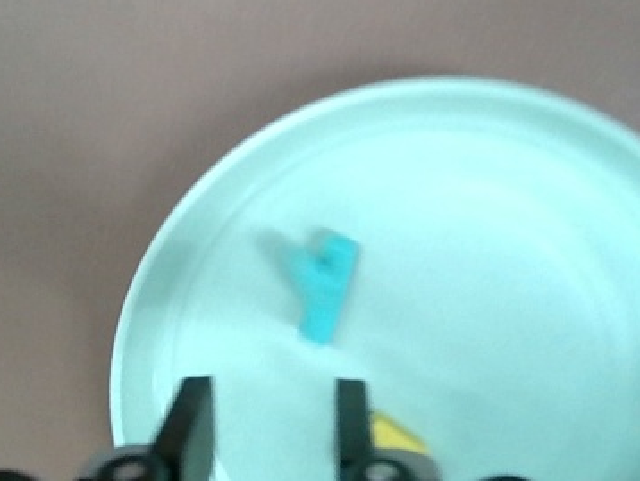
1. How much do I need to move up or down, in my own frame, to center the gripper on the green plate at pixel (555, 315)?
Up 0.6 cm.
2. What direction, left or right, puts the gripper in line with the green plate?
Right.
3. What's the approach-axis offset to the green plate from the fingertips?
5.9 cm.
